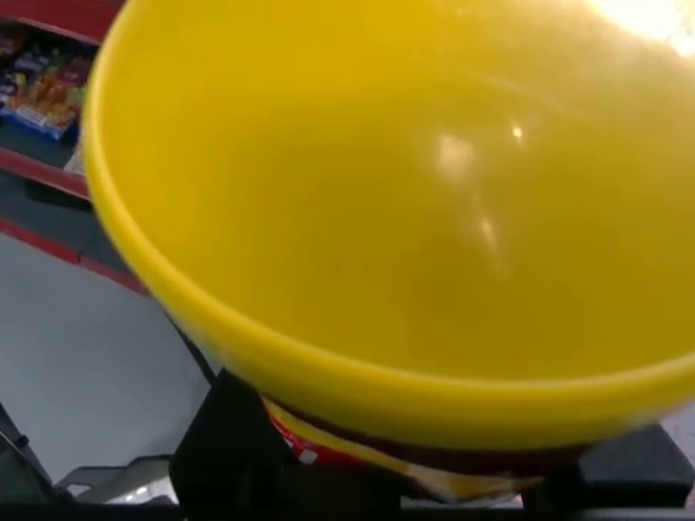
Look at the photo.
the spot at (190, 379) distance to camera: 1.2 m
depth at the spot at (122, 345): 1.2 m
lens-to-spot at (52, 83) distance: 0.9 m
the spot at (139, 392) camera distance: 1.2 m
